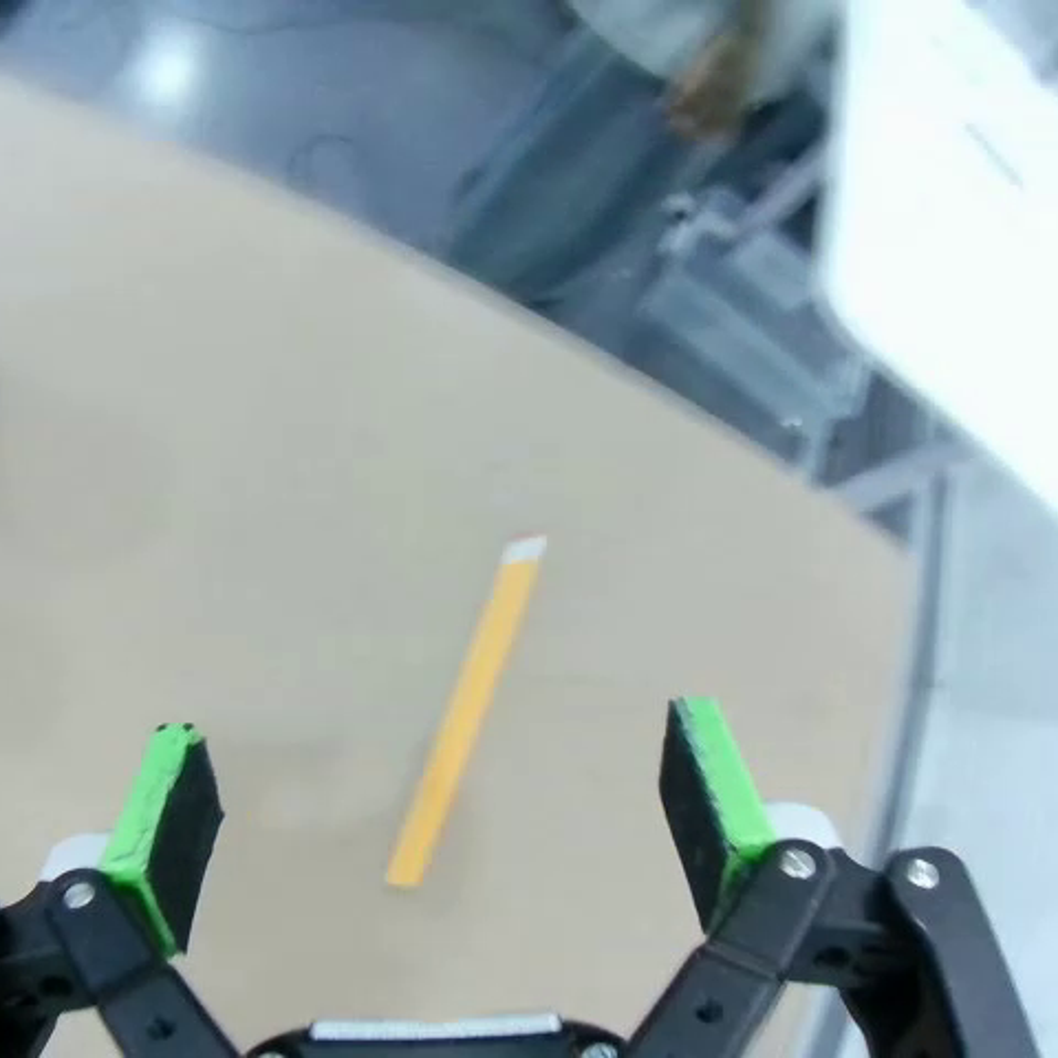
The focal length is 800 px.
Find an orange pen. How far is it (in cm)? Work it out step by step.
Position in the image: (468, 710)
Endpoints: (402, 886), (531, 539)
Size in the image = √((531 - 402)² + (886 - 539)²) = 370 px
Physical size ≈ 18.7 cm
Distance = focal length × physical size / size in the image = 800 × 18.7 / 370 = 40.4 cm
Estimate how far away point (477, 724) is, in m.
0.381
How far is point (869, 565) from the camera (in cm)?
48.3
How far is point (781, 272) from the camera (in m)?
1.687
